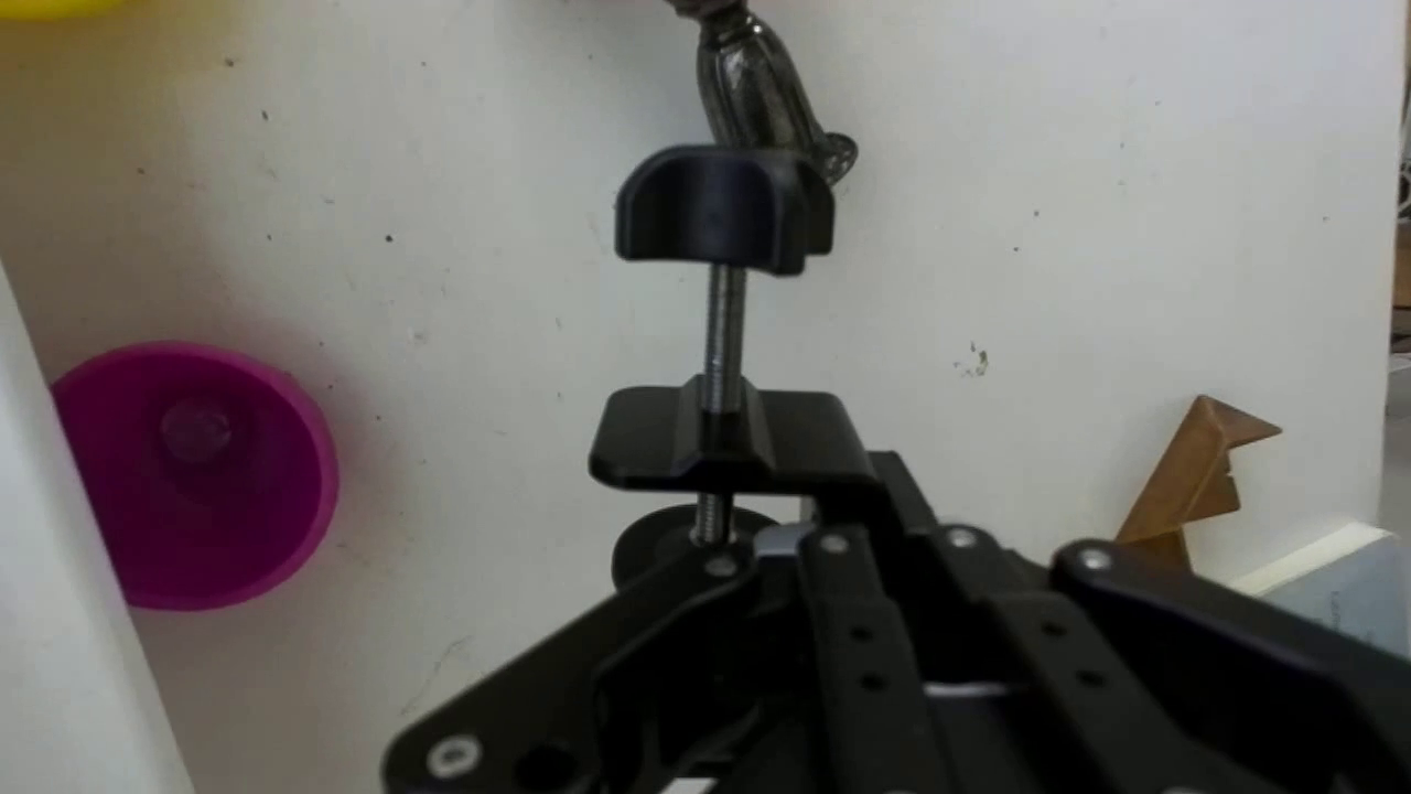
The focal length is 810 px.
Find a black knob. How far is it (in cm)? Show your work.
Position in the image: (706, 210)
Endpoints: (718, 265), (730, 148)
Span in the image = √((730 − 718)² + (265 − 148)²) = 118 px
True span ≈ 1.8 cm
Depth = focal length × true span ÷ span in the image = 810 × 1.8 ÷ 118 = 12.4 cm
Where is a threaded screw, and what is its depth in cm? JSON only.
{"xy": [723, 342], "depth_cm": 14.8}
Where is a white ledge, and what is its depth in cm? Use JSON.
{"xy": [55, 551], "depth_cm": 13.9}
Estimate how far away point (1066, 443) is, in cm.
28.0
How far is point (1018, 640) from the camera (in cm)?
9.6
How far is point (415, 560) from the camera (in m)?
0.227
